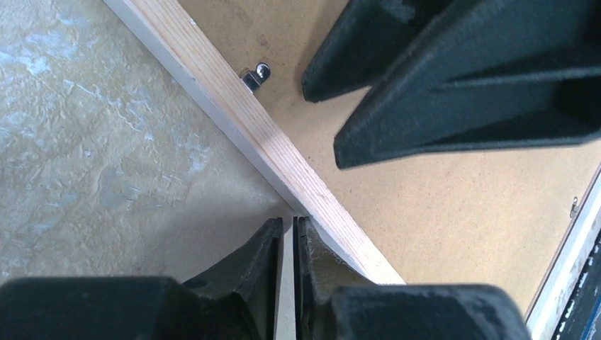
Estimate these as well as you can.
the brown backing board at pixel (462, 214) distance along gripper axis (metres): 0.044
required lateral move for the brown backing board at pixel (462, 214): right
